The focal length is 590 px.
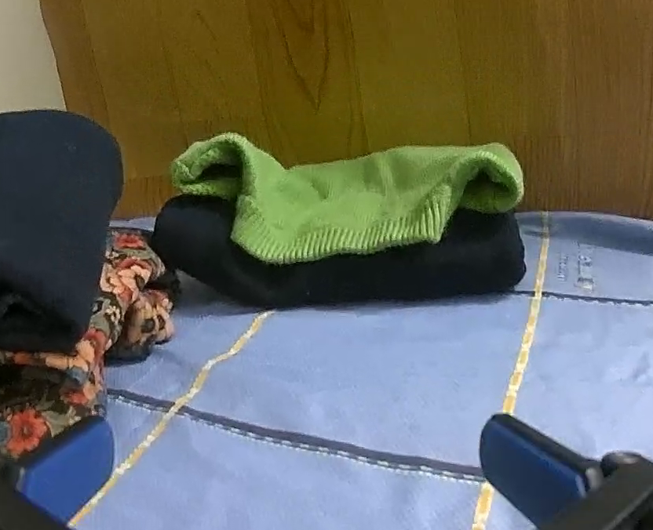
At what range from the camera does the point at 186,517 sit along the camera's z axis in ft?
0.71

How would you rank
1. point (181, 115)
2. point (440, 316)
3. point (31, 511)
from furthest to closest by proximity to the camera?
1. point (181, 115)
2. point (440, 316)
3. point (31, 511)

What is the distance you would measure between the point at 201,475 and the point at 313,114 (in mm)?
344

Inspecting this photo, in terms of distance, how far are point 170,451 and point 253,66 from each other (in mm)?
356

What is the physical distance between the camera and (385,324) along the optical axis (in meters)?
0.34

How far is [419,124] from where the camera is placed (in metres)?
0.47

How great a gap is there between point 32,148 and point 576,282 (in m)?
0.34

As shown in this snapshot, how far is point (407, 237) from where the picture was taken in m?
0.34

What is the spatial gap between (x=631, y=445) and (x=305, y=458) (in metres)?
0.14

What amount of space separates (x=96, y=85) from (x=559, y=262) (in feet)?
1.53

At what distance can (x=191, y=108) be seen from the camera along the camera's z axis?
0.53 meters

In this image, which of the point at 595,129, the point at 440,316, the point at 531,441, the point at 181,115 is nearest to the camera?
the point at 531,441

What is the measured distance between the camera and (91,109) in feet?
1.85

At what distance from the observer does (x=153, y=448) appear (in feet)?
0.84

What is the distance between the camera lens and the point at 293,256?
358 mm

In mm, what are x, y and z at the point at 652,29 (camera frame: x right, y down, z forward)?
(247, -178, 366)

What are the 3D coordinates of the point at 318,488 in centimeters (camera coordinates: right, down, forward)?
(-0.3, 9.1, 22.5)

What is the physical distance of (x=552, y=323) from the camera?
0.32 meters

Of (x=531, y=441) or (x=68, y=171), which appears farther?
(x=68, y=171)

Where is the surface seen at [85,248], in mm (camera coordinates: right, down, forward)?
(-119, -9, 272)

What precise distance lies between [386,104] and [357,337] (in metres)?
0.23

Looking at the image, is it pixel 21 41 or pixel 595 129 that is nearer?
pixel 595 129

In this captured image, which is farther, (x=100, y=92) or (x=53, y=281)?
(x=100, y=92)
